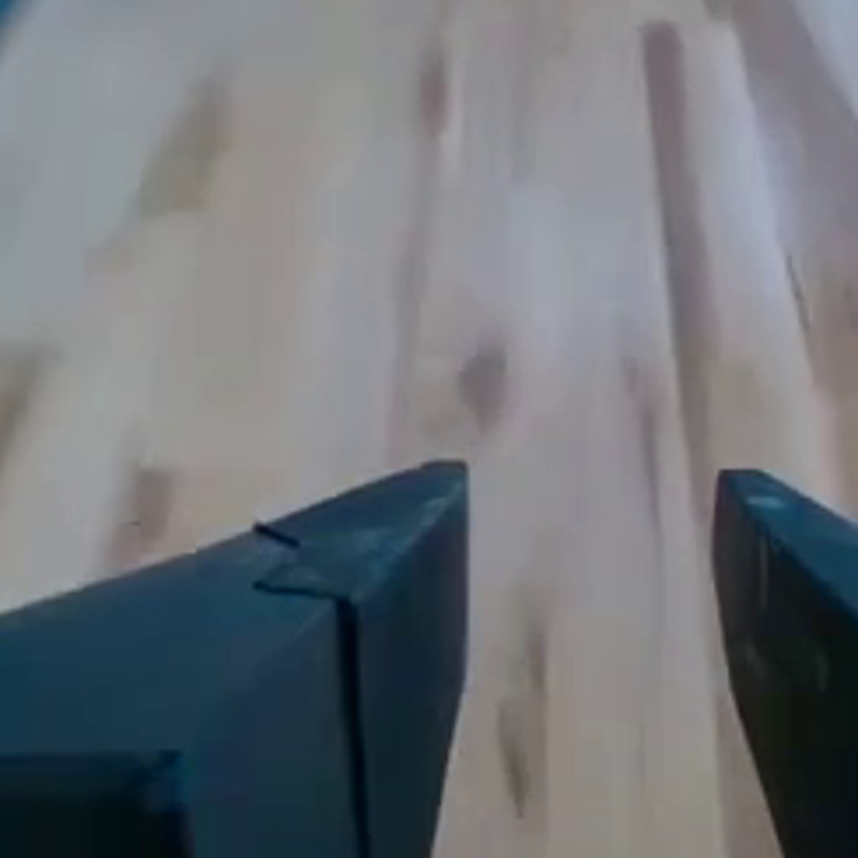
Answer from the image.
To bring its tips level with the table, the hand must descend 20.0 centimetres.
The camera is 29.1 centimetres above the table.
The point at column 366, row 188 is 0.0 centimetres above the table.
